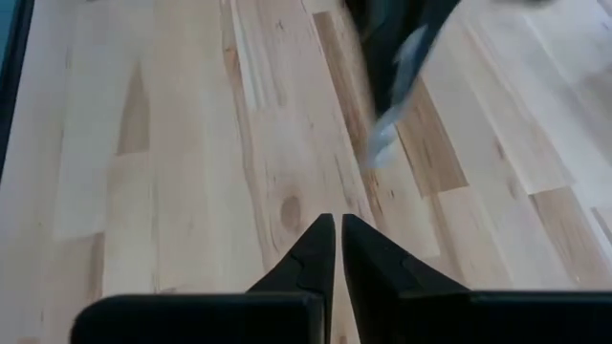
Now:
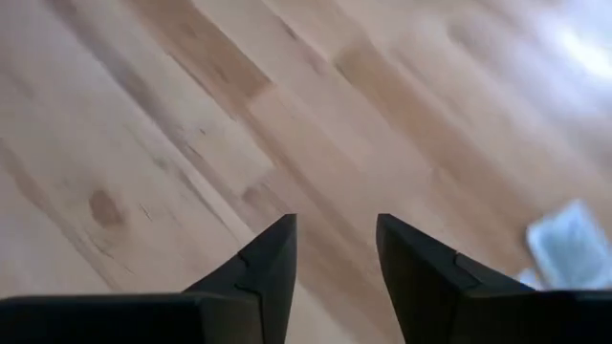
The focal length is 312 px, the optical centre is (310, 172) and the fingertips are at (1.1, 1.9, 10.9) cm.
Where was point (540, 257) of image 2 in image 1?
out of view
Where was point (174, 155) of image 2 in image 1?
[362, 200]
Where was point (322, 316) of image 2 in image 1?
out of view
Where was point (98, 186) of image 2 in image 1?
[295, 194]
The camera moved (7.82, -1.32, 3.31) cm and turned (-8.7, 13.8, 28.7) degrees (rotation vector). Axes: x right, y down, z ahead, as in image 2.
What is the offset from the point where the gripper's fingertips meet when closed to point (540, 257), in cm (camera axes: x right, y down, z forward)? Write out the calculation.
Match in image 1: out of view, so can't triangulate
Depth ≈ 21.7 cm
Right of the camera ≈ 16.2 cm
Down from the camera ≈ 6.0 cm
From the fingertips = (right, down, depth) - fingertips = (16.2, 6.0, 21.7) - (1.1, 1.9, 10.9) = (15.1, 4.1, 10.8) cm
Between the fingers? no
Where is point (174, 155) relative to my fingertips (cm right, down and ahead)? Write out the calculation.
Match in image 1: (362, 200)
Lens distortion: small
Without the rotation = (362, 200) rotated by (8.7, -13.8, -28.7) degrees = (285, 145)
Parallax in x = 285 - 174 = 111 px
Pixels from centre = 285 - 310 = -25 px
Depth = (focal length × move right - pixels from centre × move ahead) / parallax = (312 × 7.82 - (-25) × 3.31) / 111 = (2439.84 - (-82.75)) / 111 = 2522.59 / 111 = 22.7 cm
Right of the camera = (x - centre x) × depth / focal length = (174 - 310) × 22.7 / 312 = -9.9 cm
Down from the camera = (y - centre y) × depth / focal length = (155 - 172) × 22.7 / 312 = -1.2 cm
From the fingertips = (right, down, depth) - fingertips = (-9.9, -1.2, 22.7) - (1.1, 1.9, 10.9) = (-11.0, -3.1, 11.8) cm
Between the fingers? no
